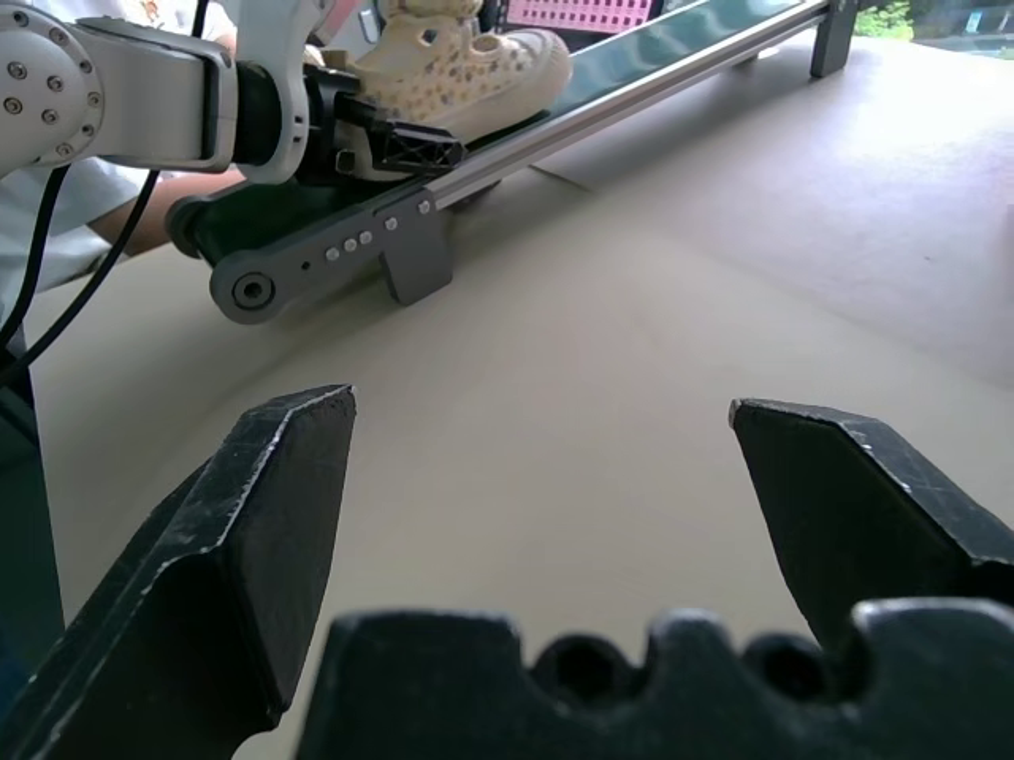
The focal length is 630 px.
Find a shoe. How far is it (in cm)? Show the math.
Pixel: (434, 72)
Edge pixels: (382, 35), (545, 109)
Span in pixels = √((545 - 382)² + (109 - 35)²) = 179 px
True span ≈ 10.7 cm
Distance = focal length · true span / span in pixels = 630 · 10.7 / 179 = 37.7 cm
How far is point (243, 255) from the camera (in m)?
0.305
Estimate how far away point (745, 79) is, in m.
0.526
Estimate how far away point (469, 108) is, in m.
0.361
